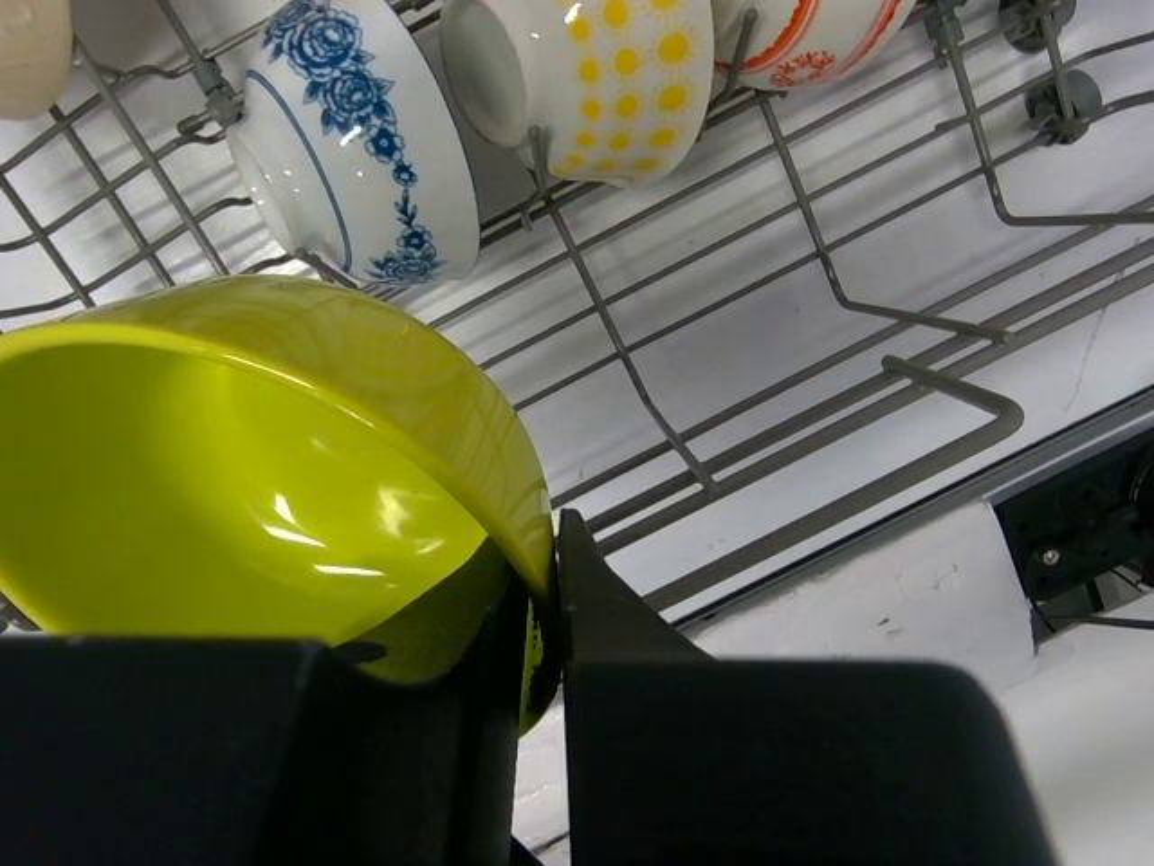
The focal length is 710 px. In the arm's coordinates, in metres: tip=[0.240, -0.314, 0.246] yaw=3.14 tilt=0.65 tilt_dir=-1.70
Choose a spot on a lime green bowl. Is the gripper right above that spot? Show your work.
Lime green bowl: pixel (242, 455)
Where the gripper would land: (546, 521)
Offset right in the image ~ -0.071 m
Offset up in the image ~ 0.009 m
Image right, in the arm's axes = (cos(yaw), sin(yaw)) = (cos(3.14), sin(3.14)) = (-1.000, 0.002)
Image up, in the arm's axes = (-sin(yaw), cos(yaw)) = (-0.002, -1.000)
Move = offset right * image right + offset up * image up = -0.071 * (-1.000, 0.002) + 0.009 * (-0.002, -1.000) = (0.071, -0.009) m
Target = tip + move = (0.240, -0.314) + (0.071, -0.009) = (0.311, -0.323) m
Distance to move = sqrt(0.071**2 + (-0.009)**2) = 0.072 m
Lined up (within 0.02 m)? 0.072 >= 0.02, so no
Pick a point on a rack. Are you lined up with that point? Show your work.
Rack: pixel (1064, 103)
Where the gripper would land: (546, 521)
Offset right in the image ~ 0.256 m
Offset up in the image ~ 0.130 m
Image right, in the arm's axes = (cos(yaw), sin(yaw)) = (cos(3.14), sin(3.14)) = (-1.000, 0.002)
Image up, in the arm's axes = (-sin(yaw), cos(yaw)) = (-0.002, -1.000)
Move = offset right * image right + offset up * image up = 0.256 * (-1.000, 0.002) + 0.130 * (-0.002, -1.000) = (-0.256, -0.129) m
Target = tip + move = (0.240, -0.314) + (-0.256, -0.129) = (-0.016, -0.443) m
Distance to move = sqrt((-0.256)**2 + (-0.129)**2) = 0.287 m
Lined up (within 0.02 m)? 0.287 >= 0.02, so no
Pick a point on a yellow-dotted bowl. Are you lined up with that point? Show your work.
Yellow-dotted bowl: pixel (610, 76)
Where the gripper would land: (546, 521)
Offset right in the image ~ 0.027 m
Offset up in the image ~ 0.114 m
Image right, in the arm's axes = (cos(yaw), sin(yaw)) = (cos(3.14), sin(3.14)) = (-1.000, 0.002)
Image up, in the arm's axes = (-sin(yaw), cos(yaw)) = (-0.002, -1.000)
Move = offset right * image right + offset up * image up = 0.027 * (-1.000, 0.002) + 0.114 * (-0.002, -1.000) = (-0.027, -0.114) m
Target = tip + move = (0.240, -0.314) + (-0.027, -0.114) = (0.213, -0.428) m
Distance to move = sqrt((-0.027)**2 + (-0.114)**2) = 0.117 m
Lined up (within 0.02 m)? 0.117 >= 0.02, so no
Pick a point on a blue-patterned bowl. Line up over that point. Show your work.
Blue-patterned bowl: pixel (347, 148)
Where the gripper would land: (546, 521)
Offset right in the image ~ -0.059 m
Offset up in the image ~ 0.090 m
Image right, in the arm's axes = (cos(yaw), sin(yaw)) = (cos(3.14), sin(3.14)) = (-1.000, 0.002)
Image up, in the arm's axes = (-sin(yaw), cos(yaw)) = (-0.002, -1.000)
Move = offset right * image right + offset up * image up = -0.059 * (-1.000, 0.002) + 0.090 * (-0.002, -1.000) = (0.059, -0.090) m
Target = tip + move = (0.240, -0.314) + (0.059, -0.090) = (0.299, -0.404) m
Distance to move = sqrt(0.059**2 + (-0.090)**2) = 0.108 m
Lined up to begin with (within 0.02 m)? 0.108 >= 0.02, so no
